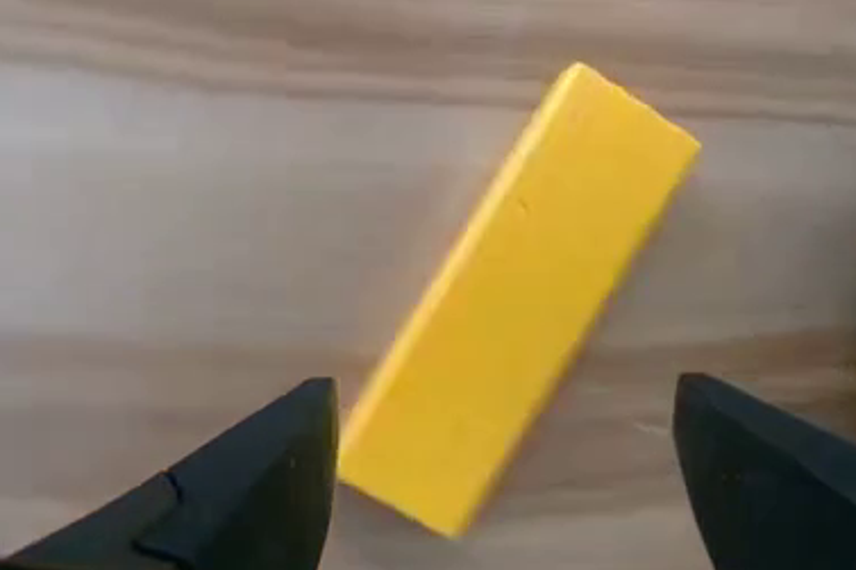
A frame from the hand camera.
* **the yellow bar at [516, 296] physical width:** 0.031 meters
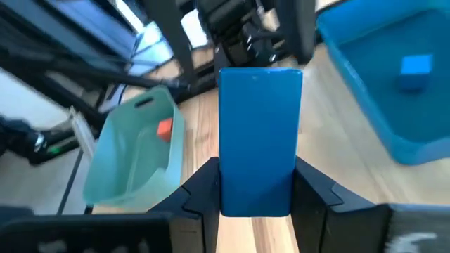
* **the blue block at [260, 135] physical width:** 0.029 meters
